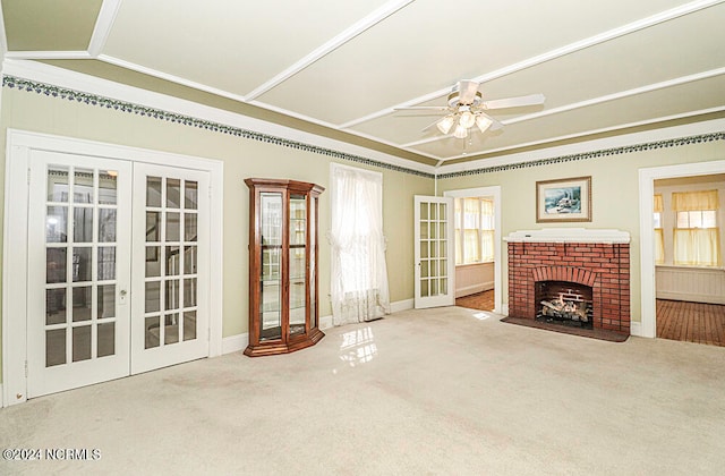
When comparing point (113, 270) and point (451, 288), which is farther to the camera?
point (451, 288)

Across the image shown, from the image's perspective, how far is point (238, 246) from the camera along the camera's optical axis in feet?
13.6

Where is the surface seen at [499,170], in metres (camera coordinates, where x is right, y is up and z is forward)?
(2.40, 1.19, 6.25)

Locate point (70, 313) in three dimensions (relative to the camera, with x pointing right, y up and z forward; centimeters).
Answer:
(-252, -65, 307)

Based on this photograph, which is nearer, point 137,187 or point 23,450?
point 23,450

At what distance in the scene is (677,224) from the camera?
7562mm

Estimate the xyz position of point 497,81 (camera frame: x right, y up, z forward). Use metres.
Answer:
(1.24, 1.44, 3.25)

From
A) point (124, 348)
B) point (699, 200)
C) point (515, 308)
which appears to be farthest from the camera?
point (699, 200)

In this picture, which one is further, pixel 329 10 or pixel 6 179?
pixel 6 179

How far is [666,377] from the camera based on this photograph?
337 centimetres

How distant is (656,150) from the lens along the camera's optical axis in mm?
4738

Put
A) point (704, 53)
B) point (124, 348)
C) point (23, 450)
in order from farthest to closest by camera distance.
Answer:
point (124, 348)
point (704, 53)
point (23, 450)

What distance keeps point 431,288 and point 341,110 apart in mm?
3821

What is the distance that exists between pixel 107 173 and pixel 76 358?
165 cm

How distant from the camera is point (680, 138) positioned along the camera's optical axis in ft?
14.9

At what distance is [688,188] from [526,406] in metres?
7.58

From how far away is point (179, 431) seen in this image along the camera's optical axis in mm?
2441

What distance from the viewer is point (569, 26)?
2422 mm

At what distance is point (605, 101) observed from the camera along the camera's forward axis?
368 centimetres

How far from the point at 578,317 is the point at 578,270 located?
721 mm

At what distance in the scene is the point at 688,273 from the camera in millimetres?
7355

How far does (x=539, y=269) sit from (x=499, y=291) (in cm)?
85

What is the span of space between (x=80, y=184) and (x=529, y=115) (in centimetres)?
460
